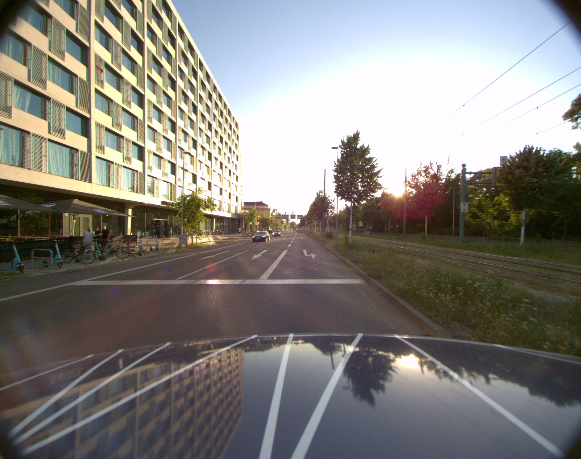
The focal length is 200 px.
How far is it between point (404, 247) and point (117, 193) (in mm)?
25994

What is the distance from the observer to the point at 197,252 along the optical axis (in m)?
15.8

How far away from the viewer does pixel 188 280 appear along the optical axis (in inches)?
280

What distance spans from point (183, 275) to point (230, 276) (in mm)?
2092

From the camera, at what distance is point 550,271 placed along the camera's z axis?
781cm

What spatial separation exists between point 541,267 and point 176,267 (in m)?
16.1

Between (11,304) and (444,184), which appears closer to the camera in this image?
(11,304)

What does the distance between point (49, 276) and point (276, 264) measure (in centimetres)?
907

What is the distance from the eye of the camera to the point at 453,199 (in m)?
34.9

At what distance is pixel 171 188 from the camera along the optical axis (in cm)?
2722

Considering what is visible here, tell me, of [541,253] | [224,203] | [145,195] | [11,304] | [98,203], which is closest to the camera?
[11,304]

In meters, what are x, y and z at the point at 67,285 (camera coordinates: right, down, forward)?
(-7.42, 1.78, 6.76)

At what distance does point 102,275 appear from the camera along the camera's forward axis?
8.26 metres

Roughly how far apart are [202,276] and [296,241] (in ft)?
66.8

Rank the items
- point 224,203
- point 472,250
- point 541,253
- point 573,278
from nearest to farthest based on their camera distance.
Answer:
1. point 573,278
2. point 541,253
3. point 472,250
4. point 224,203

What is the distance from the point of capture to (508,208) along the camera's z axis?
537 inches

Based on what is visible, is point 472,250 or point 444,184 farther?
point 444,184

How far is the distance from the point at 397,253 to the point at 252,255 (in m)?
8.83

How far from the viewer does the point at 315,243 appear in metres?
22.4

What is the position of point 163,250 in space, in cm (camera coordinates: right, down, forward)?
(-1018, 152, 1619)

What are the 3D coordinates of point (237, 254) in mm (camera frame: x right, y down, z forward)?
(-3769, 1590, 14125)

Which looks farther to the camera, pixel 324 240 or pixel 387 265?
pixel 324 240

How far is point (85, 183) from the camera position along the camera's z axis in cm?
1613
